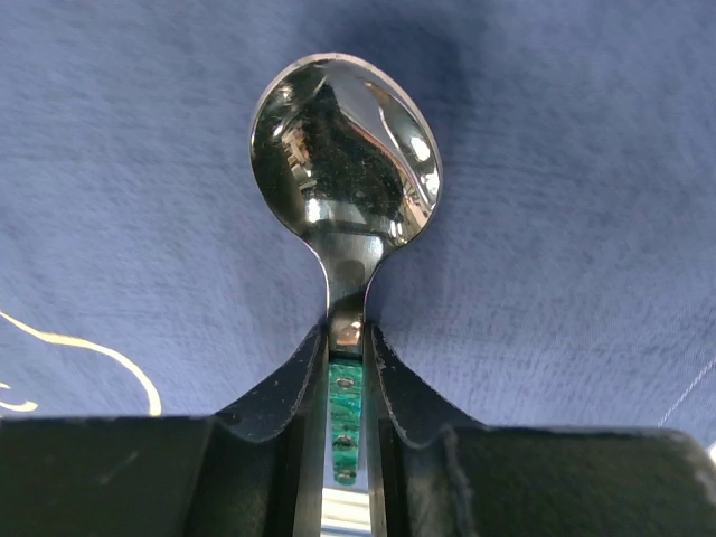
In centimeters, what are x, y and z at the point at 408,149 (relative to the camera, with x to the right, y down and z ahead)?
(1.0, -2.5, 9.0)

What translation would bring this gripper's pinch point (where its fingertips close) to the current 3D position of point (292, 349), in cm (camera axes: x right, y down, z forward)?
(-2.0, 0.7, 0.7)

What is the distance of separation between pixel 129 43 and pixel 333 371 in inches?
4.26

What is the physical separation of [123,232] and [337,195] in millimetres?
70

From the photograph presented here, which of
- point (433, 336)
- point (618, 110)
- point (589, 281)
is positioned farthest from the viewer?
point (433, 336)

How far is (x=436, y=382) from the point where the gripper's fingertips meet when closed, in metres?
0.038

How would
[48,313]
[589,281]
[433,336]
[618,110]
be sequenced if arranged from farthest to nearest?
[48,313], [433,336], [589,281], [618,110]

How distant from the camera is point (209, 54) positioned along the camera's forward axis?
0.089 m

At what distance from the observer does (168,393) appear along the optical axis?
7.60 inches

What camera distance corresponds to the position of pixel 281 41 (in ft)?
0.279

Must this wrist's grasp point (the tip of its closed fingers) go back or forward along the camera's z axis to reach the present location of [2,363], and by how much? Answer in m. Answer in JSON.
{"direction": "forward", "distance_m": 0.043}

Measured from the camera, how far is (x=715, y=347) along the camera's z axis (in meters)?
0.126

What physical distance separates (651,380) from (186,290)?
0.154 metres

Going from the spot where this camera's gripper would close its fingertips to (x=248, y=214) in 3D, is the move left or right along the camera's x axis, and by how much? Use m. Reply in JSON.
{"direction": "left", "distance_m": 0.025}

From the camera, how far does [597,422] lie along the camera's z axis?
6.33 inches

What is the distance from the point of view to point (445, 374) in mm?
154

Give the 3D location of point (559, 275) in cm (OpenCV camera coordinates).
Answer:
(5.4, 0.1, 11.6)

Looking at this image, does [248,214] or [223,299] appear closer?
[248,214]

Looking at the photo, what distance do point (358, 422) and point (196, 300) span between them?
3.12 inches

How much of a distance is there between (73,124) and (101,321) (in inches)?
3.22

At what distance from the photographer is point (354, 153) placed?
0.302 feet

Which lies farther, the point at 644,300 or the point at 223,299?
the point at 223,299

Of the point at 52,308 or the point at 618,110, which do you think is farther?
the point at 52,308

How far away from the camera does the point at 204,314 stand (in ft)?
0.490

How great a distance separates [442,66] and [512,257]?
53mm

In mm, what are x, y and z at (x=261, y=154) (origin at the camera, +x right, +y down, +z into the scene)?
(-21, -25, 95)

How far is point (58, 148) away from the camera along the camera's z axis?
11.0 cm
